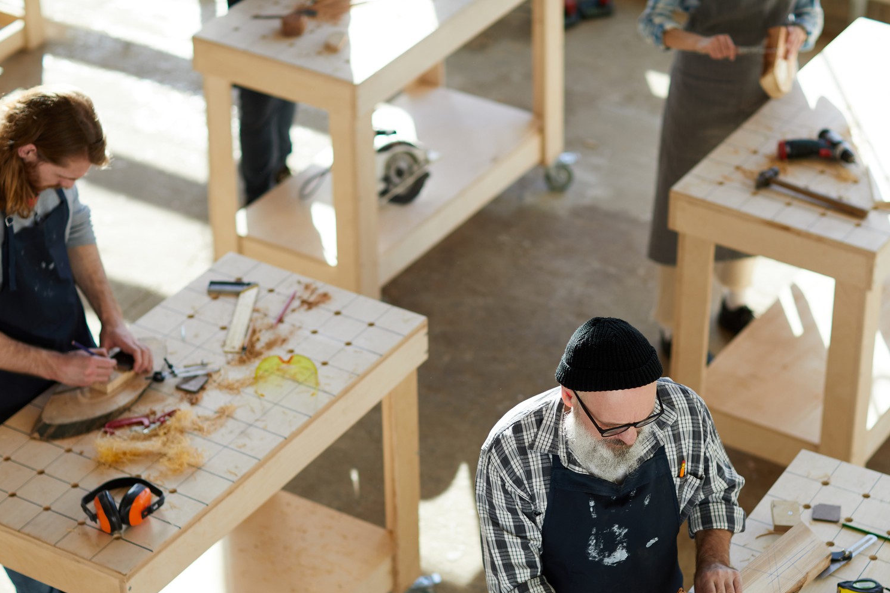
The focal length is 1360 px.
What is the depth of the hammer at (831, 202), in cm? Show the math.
Opposite edges: (756, 177), (868, 210)
Actual span across the view ~ 33.8 cm
Span in pixels = sqrt((868 - 756)**2 + (210 - 177)**2) = 117 px
Depth = focal length * actual span / span in pixels = 1360 * 33.8 / 117 = 392.9 cm
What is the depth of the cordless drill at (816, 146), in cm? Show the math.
Opposite edges: (777, 149), (854, 153)
Actual span across the view ~ 23.5 cm
Span in pixels = sqrt((854 - 777)**2 + (153 - 149)**2) = 77 px
Depth = focal length * actual span / span in pixels = 1360 * 23.5 / 77 = 415.1 cm
